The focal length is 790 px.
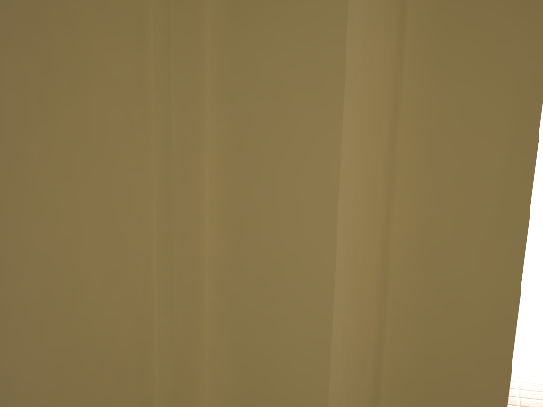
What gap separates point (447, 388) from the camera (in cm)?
270

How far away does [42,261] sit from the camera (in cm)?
127

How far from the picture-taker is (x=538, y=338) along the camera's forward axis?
33.8 ft

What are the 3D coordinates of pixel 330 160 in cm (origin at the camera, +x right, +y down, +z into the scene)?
(13, -9, 177)

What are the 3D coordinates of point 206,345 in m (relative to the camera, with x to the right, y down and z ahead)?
(-0.16, 0.33, 1.87)

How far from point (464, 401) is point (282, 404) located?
3.62 feet

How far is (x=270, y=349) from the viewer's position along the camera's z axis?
6.01 feet

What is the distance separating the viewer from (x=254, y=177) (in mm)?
1821

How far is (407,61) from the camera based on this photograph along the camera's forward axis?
2.70 metres

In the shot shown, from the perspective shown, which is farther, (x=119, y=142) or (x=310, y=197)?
(x=310, y=197)

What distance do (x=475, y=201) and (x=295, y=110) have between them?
3.56 feet

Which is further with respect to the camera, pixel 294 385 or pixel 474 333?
pixel 474 333

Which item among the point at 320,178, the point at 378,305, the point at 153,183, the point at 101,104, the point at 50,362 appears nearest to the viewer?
the point at 50,362

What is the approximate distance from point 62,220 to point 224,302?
612 mm

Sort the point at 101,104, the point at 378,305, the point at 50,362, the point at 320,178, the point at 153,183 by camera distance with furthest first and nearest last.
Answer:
the point at 378,305 → the point at 320,178 → the point at 153,183 → the point at 101,104 → the point at 50,362

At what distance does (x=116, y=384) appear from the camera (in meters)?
1.50

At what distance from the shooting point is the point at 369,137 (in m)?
2.11

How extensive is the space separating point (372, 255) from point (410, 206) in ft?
1.57

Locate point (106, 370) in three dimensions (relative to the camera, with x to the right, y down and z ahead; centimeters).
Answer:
(-31, 31, 147)

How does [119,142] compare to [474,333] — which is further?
[474,333]

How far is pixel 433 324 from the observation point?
2710 mm

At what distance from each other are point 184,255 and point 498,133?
1.34 metres

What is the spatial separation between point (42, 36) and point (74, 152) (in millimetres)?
182
